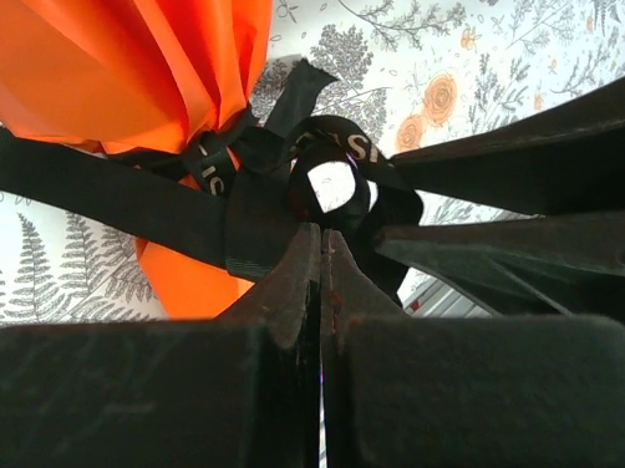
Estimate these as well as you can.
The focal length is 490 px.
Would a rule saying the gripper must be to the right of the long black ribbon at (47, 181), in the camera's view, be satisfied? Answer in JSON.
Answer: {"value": "yes"}
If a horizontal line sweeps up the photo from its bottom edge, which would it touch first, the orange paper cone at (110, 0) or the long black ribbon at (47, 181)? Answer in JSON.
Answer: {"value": "the long black ribbon"}
